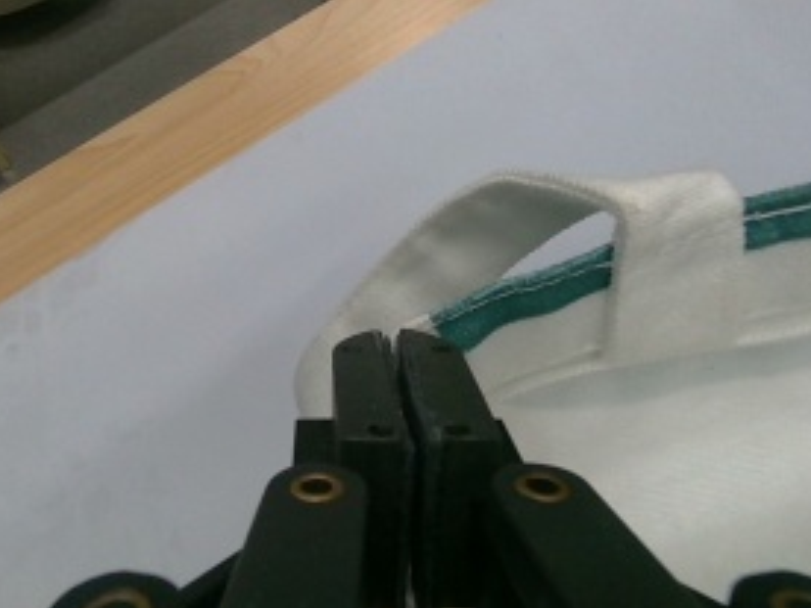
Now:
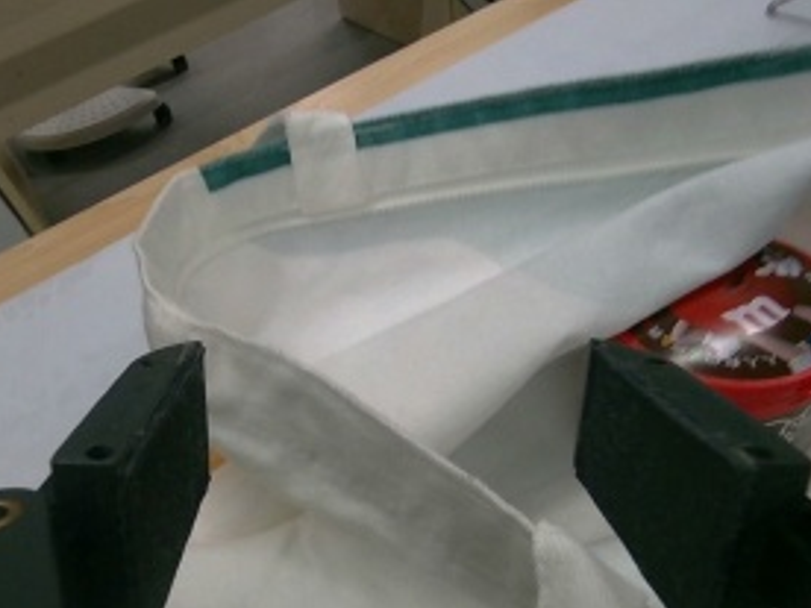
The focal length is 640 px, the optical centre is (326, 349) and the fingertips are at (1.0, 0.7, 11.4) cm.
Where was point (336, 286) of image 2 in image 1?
[628, 445]
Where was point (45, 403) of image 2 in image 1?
[66, 516]
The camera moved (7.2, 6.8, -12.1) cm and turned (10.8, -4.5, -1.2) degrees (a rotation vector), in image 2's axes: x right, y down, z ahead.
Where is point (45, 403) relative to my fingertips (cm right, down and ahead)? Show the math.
Same point in image 1: (66, 516)
Lens distortion: small
Corrected for the turn = (66, 516) rotated by (-10.8, 4.5, 1.2) degrees = (103, 641)
Parallax in y = 641 - 403 = 238 px
Pixels from centre = 641 - 349 = 292 px
Depth = (focal length × move down - pixels from centre × move ahead) / parallax = (640 × 6.8 - 292 × (-12.1)) / 238 = (4352 - (-3533.2)) / 238 = 7885.2 / 238 = 33.1 cm
Right of the camera = (x - centre x) × depth / focal length = (45 - 326) × 33.1 / 640 = -14.5 cm
Down from the camera = (y - centre y) × depth / focal length = (403 - 349) × 33.1 / 640 = 2.8 cm
From the fingertips = (right, down, depth) - fingertips = (-14.5, 2.8, 33.1) - (1.0, 0.7, 11.4) = (-15.5, 2.1, 21.7) cm
If I closed now, would that point be between the fingertips? no
